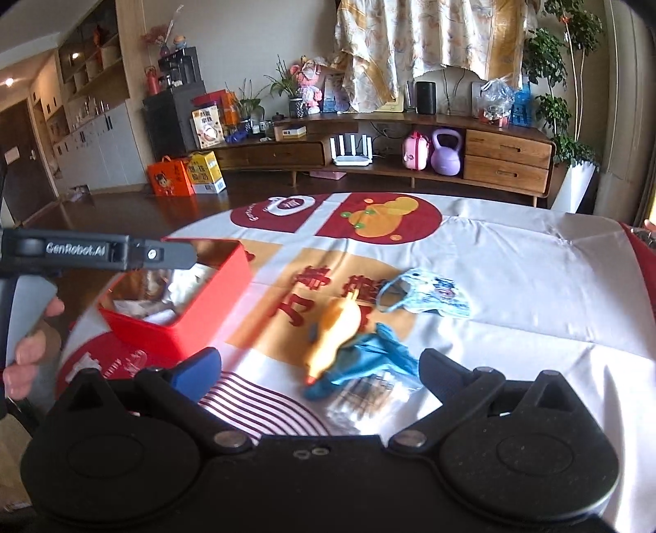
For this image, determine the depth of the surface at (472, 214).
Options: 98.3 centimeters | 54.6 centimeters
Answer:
54.6 centimeters
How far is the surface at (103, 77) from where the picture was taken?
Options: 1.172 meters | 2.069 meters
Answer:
2.069 meters
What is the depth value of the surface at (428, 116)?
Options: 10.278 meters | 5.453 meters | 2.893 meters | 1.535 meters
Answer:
1.535 meters
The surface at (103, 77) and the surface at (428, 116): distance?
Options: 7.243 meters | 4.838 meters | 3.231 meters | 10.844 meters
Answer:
3.231 meters
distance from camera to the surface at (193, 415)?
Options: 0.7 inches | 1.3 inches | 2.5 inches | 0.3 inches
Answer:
2.5 inches
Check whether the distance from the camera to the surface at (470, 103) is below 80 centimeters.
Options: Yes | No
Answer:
No
